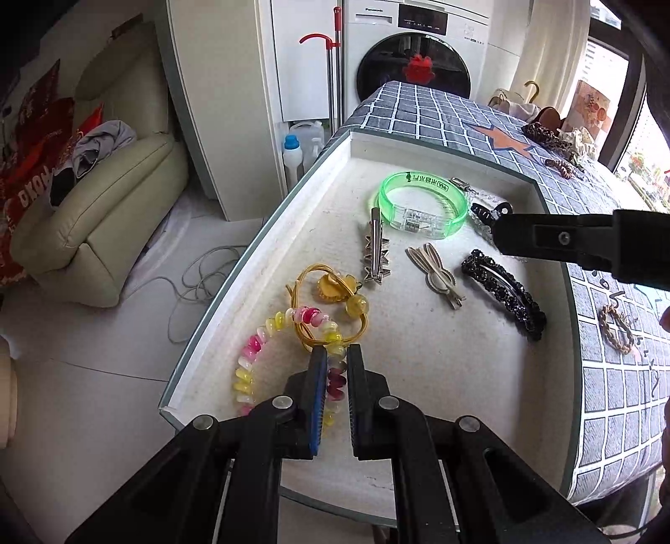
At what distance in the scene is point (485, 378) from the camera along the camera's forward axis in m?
0.129

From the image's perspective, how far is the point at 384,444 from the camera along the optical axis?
67 mm

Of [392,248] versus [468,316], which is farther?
[392,248]

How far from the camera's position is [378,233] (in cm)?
17.9

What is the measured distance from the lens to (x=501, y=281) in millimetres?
156

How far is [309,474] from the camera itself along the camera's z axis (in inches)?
4.11

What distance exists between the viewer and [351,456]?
0.361 feet

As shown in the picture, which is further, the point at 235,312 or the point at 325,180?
the point at 325,180

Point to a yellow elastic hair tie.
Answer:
(335, 293)

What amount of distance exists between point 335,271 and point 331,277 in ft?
0.048

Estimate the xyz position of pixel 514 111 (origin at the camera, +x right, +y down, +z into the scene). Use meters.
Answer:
(0.693, -0.687, 0.661)

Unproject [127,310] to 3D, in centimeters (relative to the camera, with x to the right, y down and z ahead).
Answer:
(-83.4, 9.5, 77.3)

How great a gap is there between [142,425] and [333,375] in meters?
0.859

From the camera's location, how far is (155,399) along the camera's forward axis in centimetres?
61.3

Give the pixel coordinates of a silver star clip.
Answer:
[376, 251]

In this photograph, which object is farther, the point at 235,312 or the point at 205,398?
the point at 235,312

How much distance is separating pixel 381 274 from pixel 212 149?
2.829ft

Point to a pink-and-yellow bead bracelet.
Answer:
(251, 356)

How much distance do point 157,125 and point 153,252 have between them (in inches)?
21.42

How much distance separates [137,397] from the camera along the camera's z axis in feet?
1.988

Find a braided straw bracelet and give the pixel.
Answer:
[616,329]
